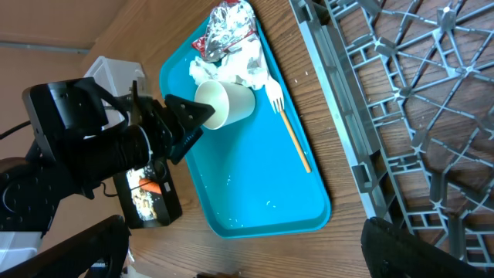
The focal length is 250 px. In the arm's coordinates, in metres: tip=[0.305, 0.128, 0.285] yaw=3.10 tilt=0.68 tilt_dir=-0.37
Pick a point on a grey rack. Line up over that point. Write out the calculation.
Grey rack: pixel (378, 167)
Spot straight below the gripper: (383, 127)
Offset right in the picture ~ 0.004 m
Offset up in the picture ~ -0.045 m
Picture right, in the arm's axes = (cos(yaw), sin(yaw)) = (cos(3.10), sin(3.10)) = (-0.999, 0.042)
Picture up, in the arm's axes = (-sin(yaw), cos(yaw)) = (-0.042, -0.999)
Move = offset right * picture right + offset up * picture up = 0.004 * (-0.999, 0.042) + (-0.045) * (-0.042, -0.999) = (-0.002, 0.045) m
New position = tip + move = (0.305, 0.128) + (-0.002, 0.045) = (0.303, 0.173) m
Length of the move = sqrt((-0.002)**2 + 0.045**2) = 0.045 m
Lined up already (within 0.02 m)? 0.045 >= 0.02, so no
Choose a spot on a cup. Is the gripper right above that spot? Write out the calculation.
Cup: pixel (230, 97)
Spot straight below the gripper: (383, 127)
Offset right in the picture ~ -0.194 m
Offset up in the picture ~ 0.031 m
Picture right, in the arm's axes = (cos(yaw), sin(yaw)) = (cos(3.10), sin(3.10)) = (-0.999, 0.042)
Picture up, in the arm's axes = (-sin(yaw), cos(yaw)) = (-0.042, -0.999)
Move = offset right * picture right + offset up * picture up = -0.194 * (-0.999, 0.042) + 0.031 * (-0.042, -0.999) = (0.193, -0.039) m
New position = tip + move = (0.305, 0.128) + (0.193, -0.039) = (0.498, 0.089) m
Length of the move = sqrt(0.193**2 + (-0.039)**2) = 0.197 m
Lined up (within 0.02 m)? 0.197 >= 0.02, so no
